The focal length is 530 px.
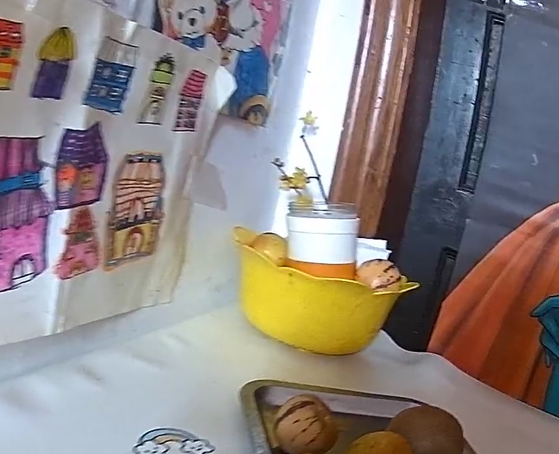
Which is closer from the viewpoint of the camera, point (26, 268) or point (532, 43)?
point (26, 268)

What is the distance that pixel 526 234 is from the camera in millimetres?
838

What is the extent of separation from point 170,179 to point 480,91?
0.601m

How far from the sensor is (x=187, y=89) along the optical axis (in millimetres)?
488

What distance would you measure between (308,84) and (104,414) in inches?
20.57

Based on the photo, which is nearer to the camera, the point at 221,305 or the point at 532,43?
the point at 221,305

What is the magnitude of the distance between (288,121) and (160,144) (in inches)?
10.22

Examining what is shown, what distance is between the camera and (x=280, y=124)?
68.3cm

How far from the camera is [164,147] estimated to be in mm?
480

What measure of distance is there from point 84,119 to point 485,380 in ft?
2.611

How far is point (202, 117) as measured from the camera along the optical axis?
52.4 cm

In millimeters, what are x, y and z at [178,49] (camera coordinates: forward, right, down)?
(456, -84, -163)

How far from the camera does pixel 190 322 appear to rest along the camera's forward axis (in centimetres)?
58.4

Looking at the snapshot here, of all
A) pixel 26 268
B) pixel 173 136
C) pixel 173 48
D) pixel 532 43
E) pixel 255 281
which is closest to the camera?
pixel 26 268

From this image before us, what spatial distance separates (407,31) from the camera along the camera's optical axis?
0.671 metres

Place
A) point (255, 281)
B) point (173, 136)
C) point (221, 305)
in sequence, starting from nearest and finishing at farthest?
1. point (173, 136)
2. point (255, 281)
3. point (221, 305)

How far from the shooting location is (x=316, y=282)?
52.3 centimetres

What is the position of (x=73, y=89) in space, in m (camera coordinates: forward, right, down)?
(0.357, -0.143, -0.105)

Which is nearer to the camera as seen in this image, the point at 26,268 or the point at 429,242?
the point at 26,268

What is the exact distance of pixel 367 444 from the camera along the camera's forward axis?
320 millimetres

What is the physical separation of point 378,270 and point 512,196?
1.365ft

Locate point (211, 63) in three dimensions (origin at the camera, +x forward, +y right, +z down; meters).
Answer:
(0.504, -0.061, -0.162)

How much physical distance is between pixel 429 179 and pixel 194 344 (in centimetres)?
54.1
